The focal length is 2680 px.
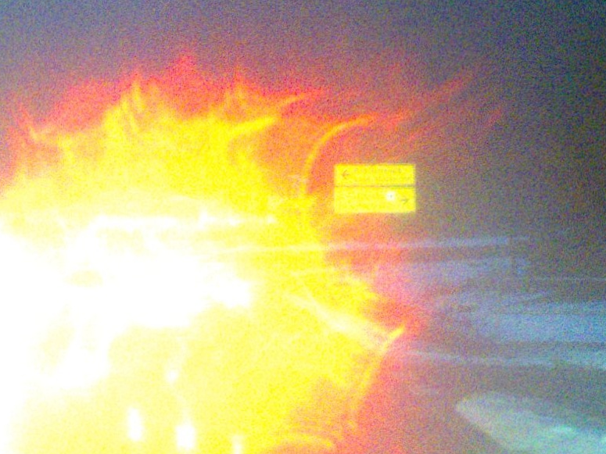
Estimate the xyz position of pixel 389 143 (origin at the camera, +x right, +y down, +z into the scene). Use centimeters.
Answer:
(236, -226, 7297)

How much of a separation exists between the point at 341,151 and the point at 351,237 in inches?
93.3

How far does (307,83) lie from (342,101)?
107 centimetres

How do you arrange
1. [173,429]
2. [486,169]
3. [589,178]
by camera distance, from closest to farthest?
[173,429] → [589,178] → [486,169]

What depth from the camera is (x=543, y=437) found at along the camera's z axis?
67.6 feet

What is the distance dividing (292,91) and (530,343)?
35708 millimetres

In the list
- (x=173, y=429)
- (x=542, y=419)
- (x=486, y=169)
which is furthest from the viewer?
(x=486, y=169)

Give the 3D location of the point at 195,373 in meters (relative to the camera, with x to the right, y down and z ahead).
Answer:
(-1.32, 1.79, 33.01)

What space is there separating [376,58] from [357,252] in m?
5.26

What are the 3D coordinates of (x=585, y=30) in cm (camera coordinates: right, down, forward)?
(383, -265, 3663)

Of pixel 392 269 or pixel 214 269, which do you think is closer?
pixel 214 269

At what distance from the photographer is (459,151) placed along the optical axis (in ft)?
239

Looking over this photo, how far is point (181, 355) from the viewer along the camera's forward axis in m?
33.0

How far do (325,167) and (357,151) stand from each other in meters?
0.99

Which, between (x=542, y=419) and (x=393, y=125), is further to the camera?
(x=393, y=125)

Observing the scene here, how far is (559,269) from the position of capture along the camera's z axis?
55.5 metres

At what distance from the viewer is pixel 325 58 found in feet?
239

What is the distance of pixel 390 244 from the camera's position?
7313 centimetres

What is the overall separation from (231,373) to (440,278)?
40106 mm

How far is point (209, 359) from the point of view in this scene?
33.1 metres

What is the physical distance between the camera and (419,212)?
2873 inches

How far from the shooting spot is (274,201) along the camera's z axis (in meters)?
73.1
